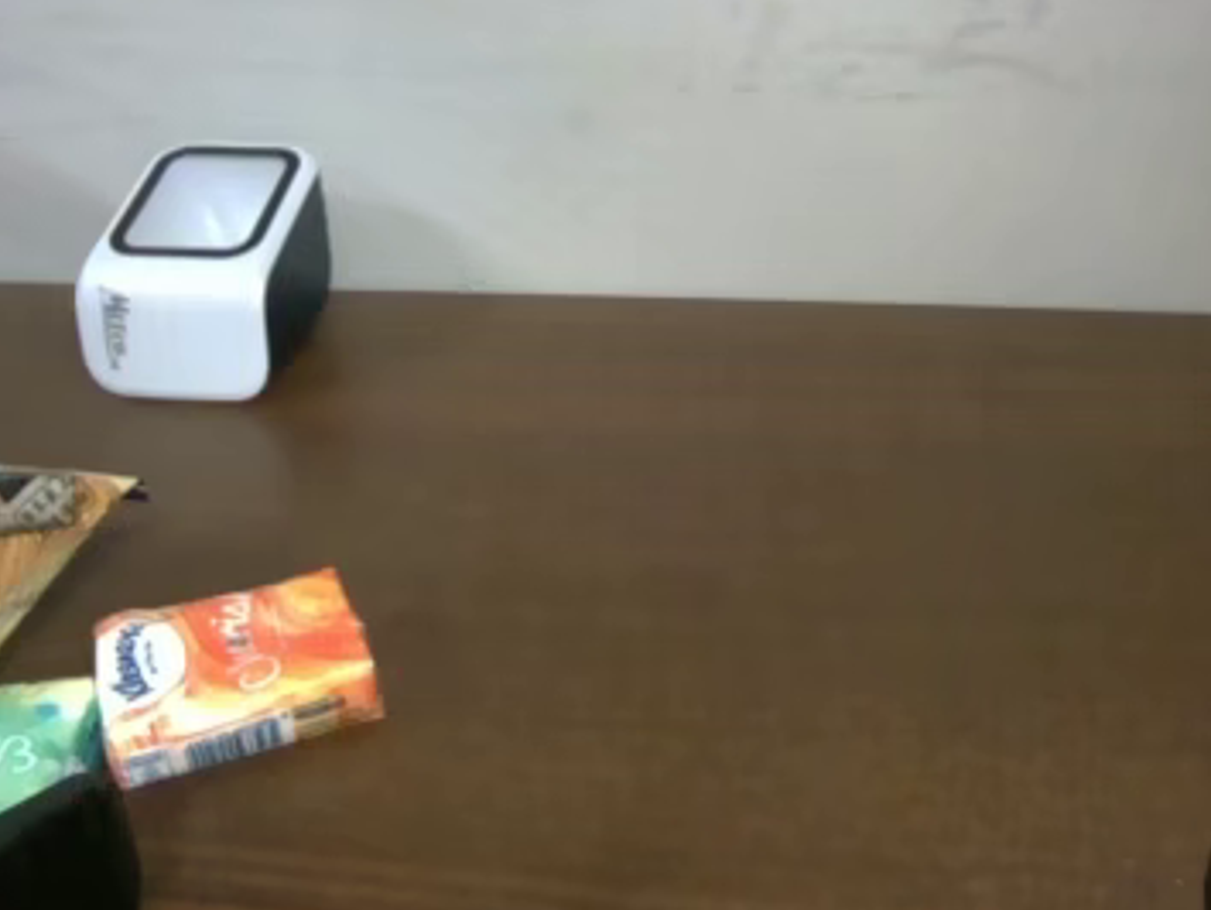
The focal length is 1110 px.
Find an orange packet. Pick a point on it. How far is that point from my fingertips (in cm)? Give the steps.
Where the fingertips would meet: at (665, 837), depth ≈ 9.5 cm
Orange packet: at (234, 679), depth ≈ 32.0 cm
Forward = object depth - fingertip depth = 32.0 - 9.5 = 22.5 cm
Right of the fingertips ≈ -12.5 cm
Down from the fingertips ≈ 3.7 cm
Total distance = sqrt(forward^2 + right^2 + down^2) = sqrt(22.5^2 + (-12.5)^2 + 3.7^2) = 26.0 cm
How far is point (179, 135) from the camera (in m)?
0.606
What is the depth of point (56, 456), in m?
0.478
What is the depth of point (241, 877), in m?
0.291
